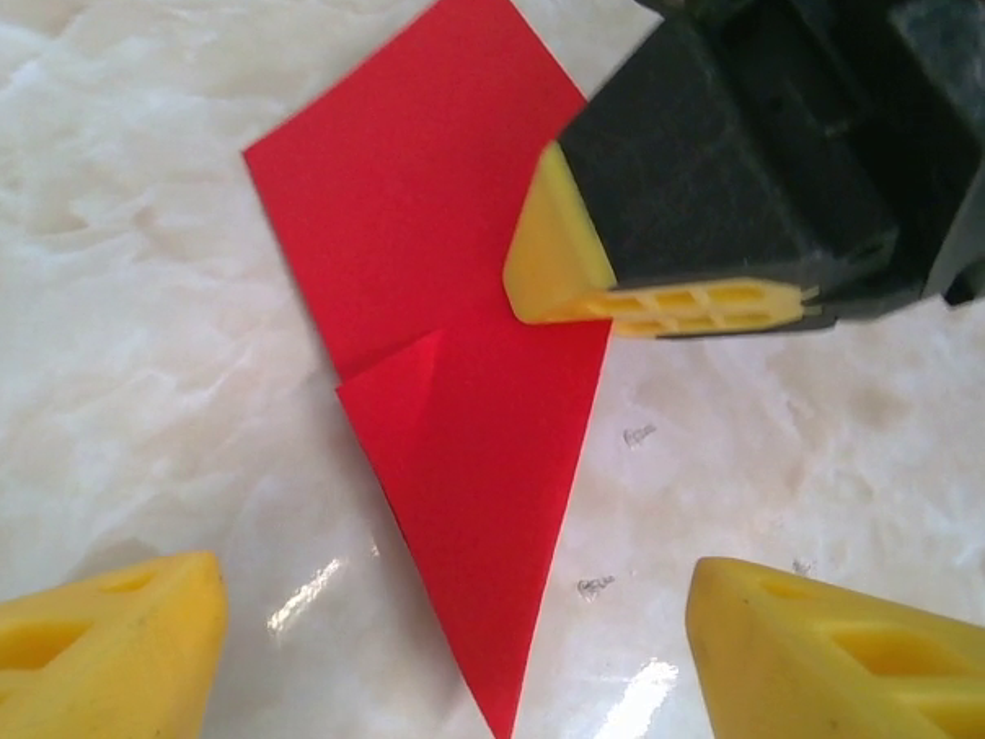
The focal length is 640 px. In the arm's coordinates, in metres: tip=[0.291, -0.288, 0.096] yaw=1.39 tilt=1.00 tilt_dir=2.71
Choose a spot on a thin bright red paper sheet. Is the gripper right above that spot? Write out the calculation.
Thin bright red paper sheet: pixel (472, 428)
Spot straight below the gripper: (338, 633)
Offset right in the image ≈ 0.022 m
Offset up in the image ≈ 0.046 m
Image right, in the arm's axes = (cos(yaw), sin(yaw)) = (cos(1.39), sin(1.39)) = (0.180, 0.984)
Image up, in the arm's axes = (-sin(yaw), cos(yaw)) = (-0.984, 0.180)
Move = offset right × image right + offset up × image up = 0.022 × (0.180, 0.984) + 0.046 × (-0.984, 0.180) = (-0.041, 0.030) m
Goal = tip + move = (0.291, -0.288) + (-0.041, 0.030) = (0.250, -0.258) m
Length of the move = √((-0.041)² + 0.030²) = 0.051 m
Lined up (within 0.02 m)? 0.051 ≥ 0.02, so no
